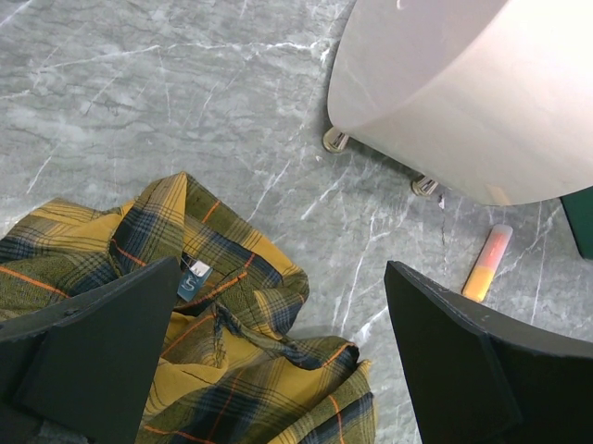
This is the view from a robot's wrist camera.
Q: How far does the point at (x=19, y=65) lie from the point of view of this shot? Use m. A rough figure will do.
A: 0.26
Q: What is the depth value of the point at (x=350, y=80)? Use m. A rough figure will do.
A: 0.32
Q: How far is the point at (x=514, y=313) from me, looking through this camera? Use m. A rough figure will do.
A: 0.48
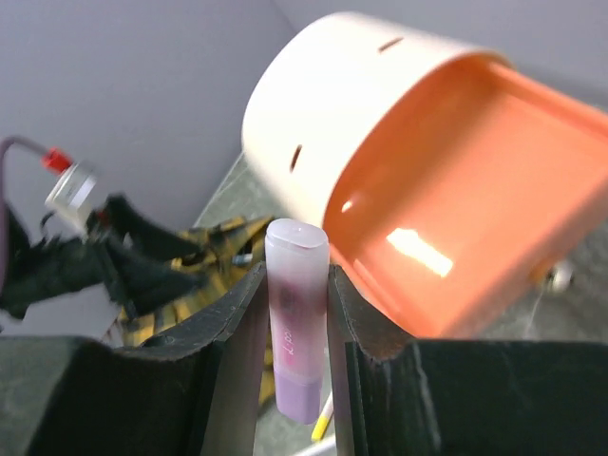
Q: How far does the point at (x=283, y=28) lie from the point of view of this shot? Use m. A rough figure will do.
A: 0.76
Q: What is the depth value of the point at (x=291, y=28)? Use m. A rough figure will do.
A: 0.77
Q: How far is the point at (x=421, y=47) from me, looking through this camera? Use m. A rough figure will do.
A: 0.28
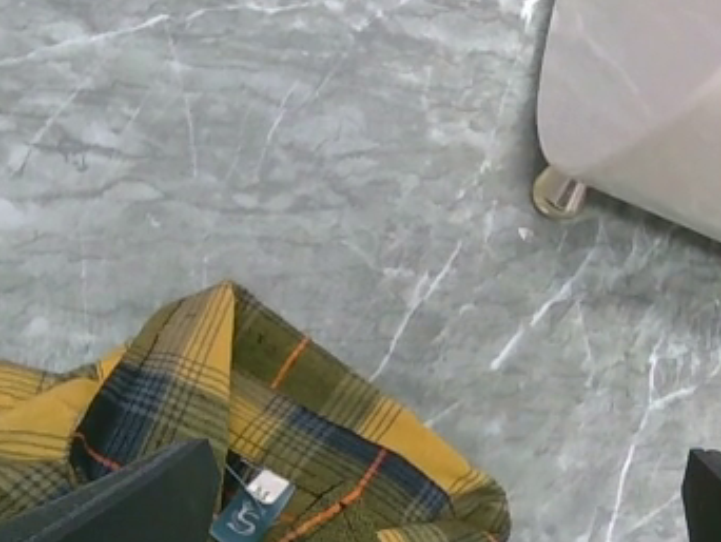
Q: How far does the point at (x=245, y=36) lie from the point of view of this shot? Use m. A rough figure will do.
A: 0.37
Q: What is the depth value of the point at (x=315, y=83)? Use m. A rough figure will do.
A: 0.37
Q: How far is the point at (x=580, y=351) from me, looking through this camera? Use m. A rough figure will do.
A: 0.37
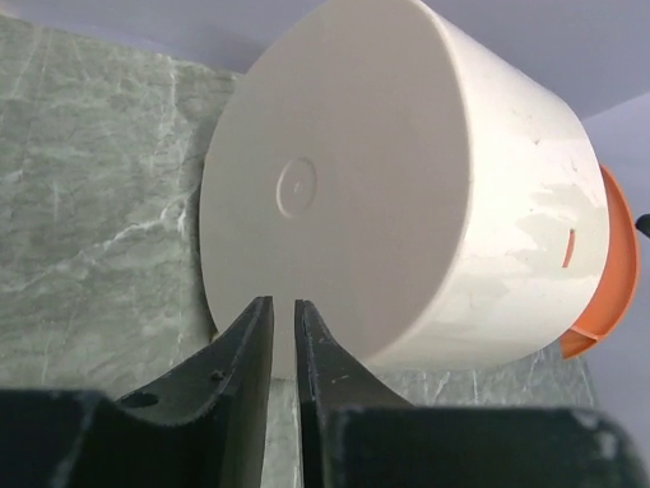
Q: How far does the point at (x=334, y=105) lie from the point of view of this shot? Use m. A rough figure will do.
A: 0.28
Q: What is the depth value of the point at (x=481, y=326)? Use m. A rough figure will do.
A: 0.27
Q: How far is the point at (x=59, y=31) from me, looking through this camera? Use m. A rough figure will do.
A: 0.37
